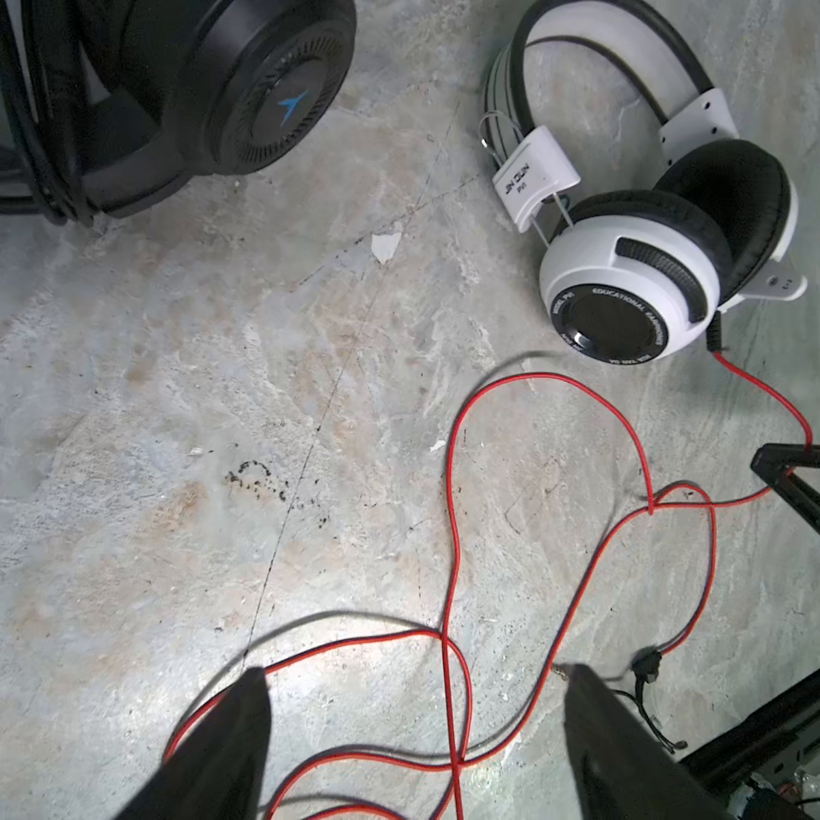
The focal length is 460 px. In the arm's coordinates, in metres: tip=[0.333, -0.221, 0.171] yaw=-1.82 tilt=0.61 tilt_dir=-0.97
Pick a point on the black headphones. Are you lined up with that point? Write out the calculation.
Black headphones: pixel (233, 86)
Spot straight below the gripper: (280, 520)
Offset right in the picture ~ -0.027 m
Offset up in the picture ~ 0.154 m
Picture right, in the arm's axes = (cos(yaw), sin(yaw)) = (cos(-1.82), sin(-1.82)) = (-0.247, -0.969)
Picture up, in the arm's axes = (-sin(yaw), cos(yaw)) = (0.969, -0.247)
Move = offset right * picture right + offset up * picture up = -0.027 * (-0.247, -0.969) + 0.154 * (0.969, -0.247) = (0.156, -0.012) m
Goal = tip + move = (0.333, -0.221) + (0.156, -0.012) = (0.489, -0.233) m
Length of the move = sqrt(0.156**2 + (-0.012)**2) = 0.156 m
Lined up (within 0.02 m)? 0.156 >= 0.02, so no
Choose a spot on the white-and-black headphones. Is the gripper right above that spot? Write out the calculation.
White-and-black headphones: pixel (635, 292)
Spot straight below the gripper: (280, 520)
Offset right in the picture ~ 0.164 m
Offset up in the picture ~ 0.109 m
Picture right, in the arm's axes = (cos(yaw), sin(yaw)) = (cos(-1.82), sin(-1.82)) = (-0.247, -0.969)
Picture up, in the arm's axes = (-sin(yaw), cos(yaw)) = (0.969, -0.247)
Move = offset right * picture right + offset up * picture up = 0.164 * (-0.247, -0.969) + 0.109 * (0.969, -0.247) = (0.065, -0.186) m
Goal = tip + move = (0.333, -0.221) + (0.065, -0.186) = (0.398, -0.407) m
Length of the move = sqrt(0.065**2 + (-0.186)**2) = 0.197 m
Lined up (within 0.02 m)? 0.197 >= 0.02, so no
